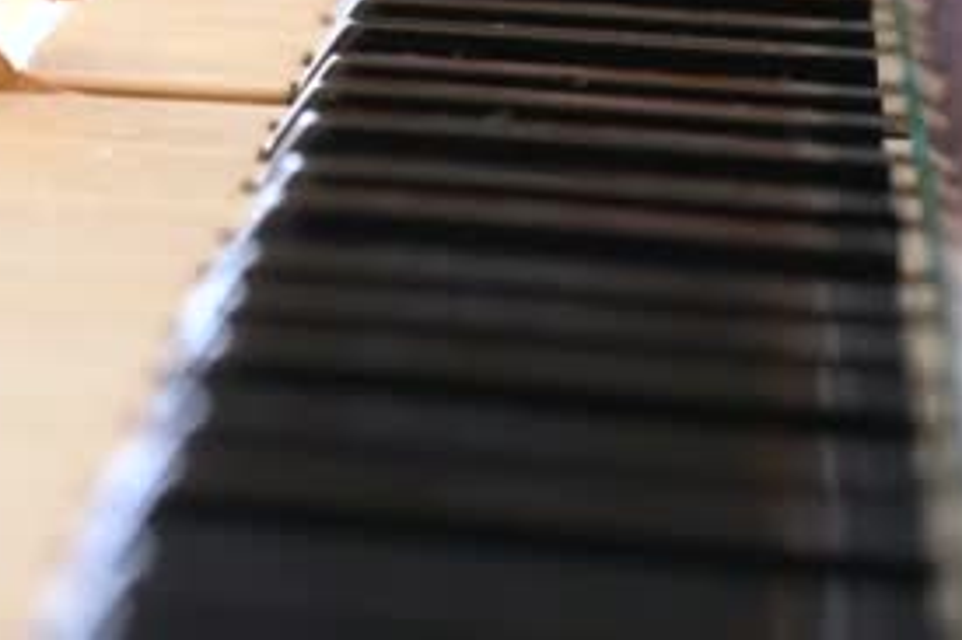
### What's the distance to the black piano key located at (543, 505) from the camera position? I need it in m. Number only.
0.491

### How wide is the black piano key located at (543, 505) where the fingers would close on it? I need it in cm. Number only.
0.8

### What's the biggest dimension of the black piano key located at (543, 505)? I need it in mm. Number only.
90

